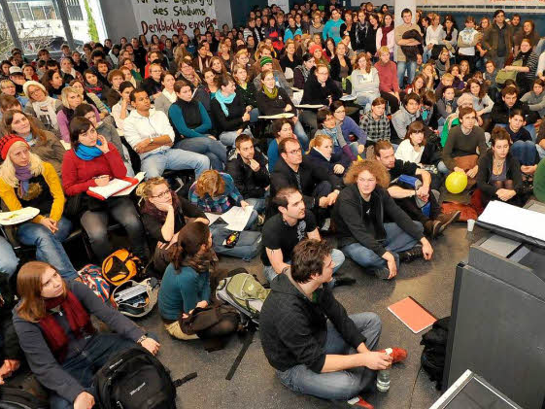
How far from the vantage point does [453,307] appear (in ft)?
6.16

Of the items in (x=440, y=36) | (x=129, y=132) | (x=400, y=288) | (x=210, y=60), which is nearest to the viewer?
(x=400, y=288)

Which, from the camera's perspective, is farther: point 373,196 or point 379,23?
point 379,23

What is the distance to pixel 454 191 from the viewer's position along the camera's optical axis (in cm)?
432

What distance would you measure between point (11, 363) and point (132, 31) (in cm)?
1245

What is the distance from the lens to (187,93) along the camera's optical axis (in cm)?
535

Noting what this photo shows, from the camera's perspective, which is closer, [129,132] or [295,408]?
[295,408]

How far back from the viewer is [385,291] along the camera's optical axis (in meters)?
3.35

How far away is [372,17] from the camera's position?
9808 millimetres

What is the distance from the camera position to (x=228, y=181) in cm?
429

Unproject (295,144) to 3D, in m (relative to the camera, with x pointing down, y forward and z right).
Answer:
(-0.58, 3.92, 0.25)

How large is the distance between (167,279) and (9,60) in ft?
27.1

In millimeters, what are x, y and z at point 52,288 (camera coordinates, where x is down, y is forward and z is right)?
(457, 2473, -1172)

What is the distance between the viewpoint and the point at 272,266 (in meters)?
3.30

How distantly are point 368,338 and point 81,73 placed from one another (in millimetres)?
8812

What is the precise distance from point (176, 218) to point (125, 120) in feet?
5.77

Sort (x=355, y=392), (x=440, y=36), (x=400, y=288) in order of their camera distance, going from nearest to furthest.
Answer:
(x=355, y=392) < (x=400, y=288) < (x=440, y=36)

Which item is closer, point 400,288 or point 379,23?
point 400,288

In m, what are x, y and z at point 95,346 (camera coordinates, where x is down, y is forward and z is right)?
(0.89, 2.79, -1.08)

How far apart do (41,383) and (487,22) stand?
32.7 feet

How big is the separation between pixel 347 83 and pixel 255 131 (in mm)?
1782

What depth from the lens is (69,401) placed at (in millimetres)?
2515

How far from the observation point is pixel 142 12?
42.9ft
